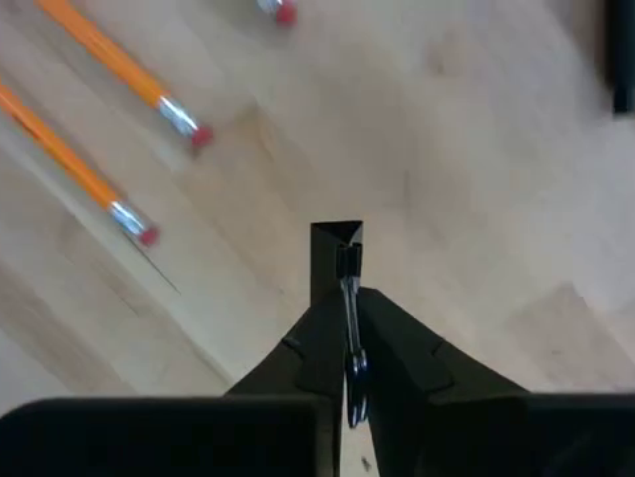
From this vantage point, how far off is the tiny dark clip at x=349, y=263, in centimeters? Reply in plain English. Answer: By my estimate, the tiny dark clip at x=349, y=263 is 11 cm from the camera.
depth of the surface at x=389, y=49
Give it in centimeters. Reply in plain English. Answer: From the viewpoint of this photo, the surface at x=389, y=49 is 14 cm away.
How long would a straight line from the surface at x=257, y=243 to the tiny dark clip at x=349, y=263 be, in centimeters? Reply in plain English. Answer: From the surface at x=257, y=243 to the tiny dark clip at x=349, y=263 it is 7 cm.
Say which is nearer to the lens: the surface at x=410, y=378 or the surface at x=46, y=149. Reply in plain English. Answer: Between the surface at x=410, y=378 and the surface at x=46, y=149, the lens is nearest to the surface at x=410, y=378.
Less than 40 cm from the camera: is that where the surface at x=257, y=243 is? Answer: Yes
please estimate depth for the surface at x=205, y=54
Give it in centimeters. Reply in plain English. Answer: Relative to the camera, the surface at x=205, y=54 sits at a depth of 15 cm.
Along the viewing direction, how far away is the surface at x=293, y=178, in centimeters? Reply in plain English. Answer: The camera sees the surface at x=293, y=178 at a depth of 16 cm.
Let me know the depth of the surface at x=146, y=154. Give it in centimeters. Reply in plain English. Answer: The surface at x=146, y=154 sits 16 cm from the camera.
